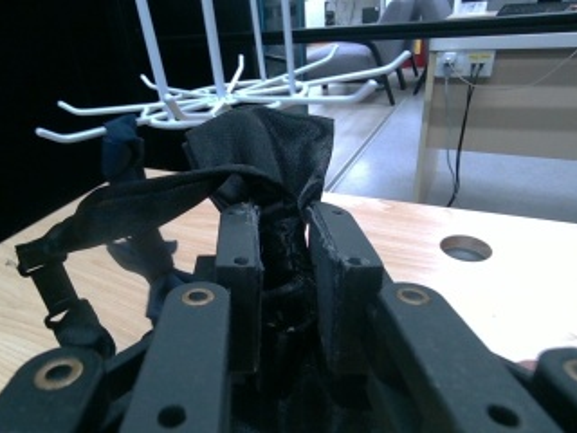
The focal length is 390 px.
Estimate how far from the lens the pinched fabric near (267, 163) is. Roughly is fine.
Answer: 11 centimetres from the camera.
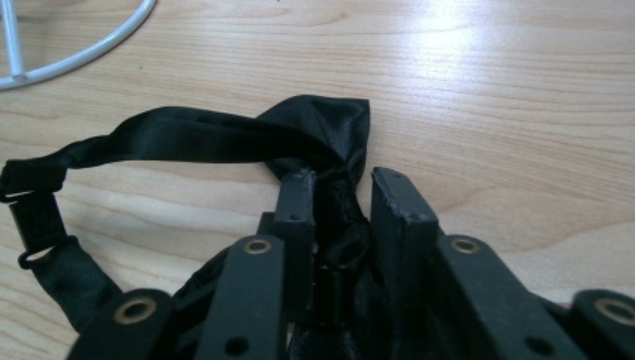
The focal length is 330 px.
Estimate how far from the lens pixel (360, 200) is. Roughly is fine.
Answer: 11 centimetres from the camera.
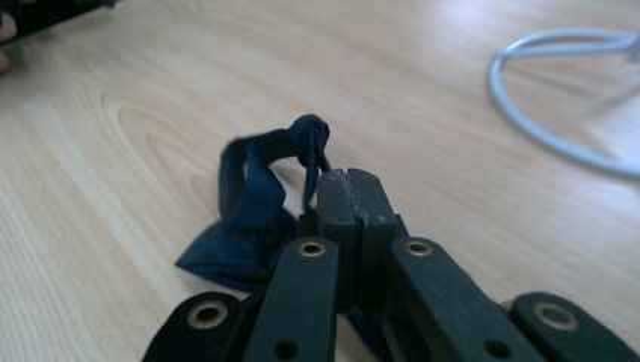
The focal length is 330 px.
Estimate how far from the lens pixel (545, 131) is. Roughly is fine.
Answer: 17 centimetres from the camera.
